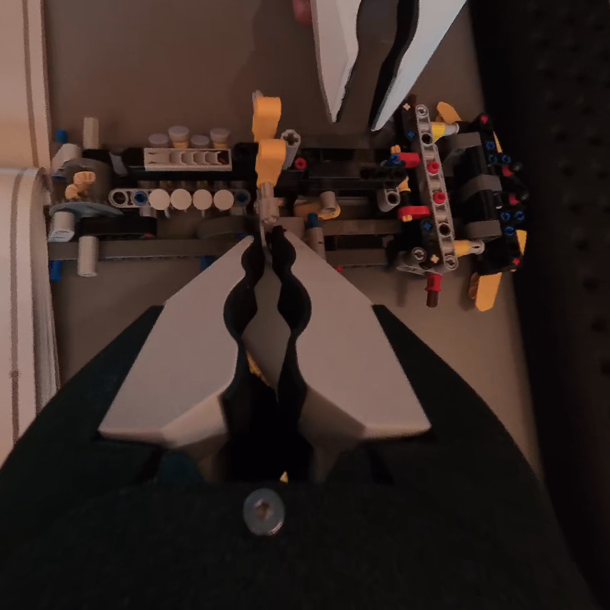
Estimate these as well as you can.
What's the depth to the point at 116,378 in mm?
72 mm or so.

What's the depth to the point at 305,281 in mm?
105 mm or so.

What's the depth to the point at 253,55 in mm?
179 mm or so.

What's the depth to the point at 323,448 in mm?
74 mm or so.

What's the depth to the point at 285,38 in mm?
187 mm or so.

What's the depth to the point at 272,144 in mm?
105 mm or so.

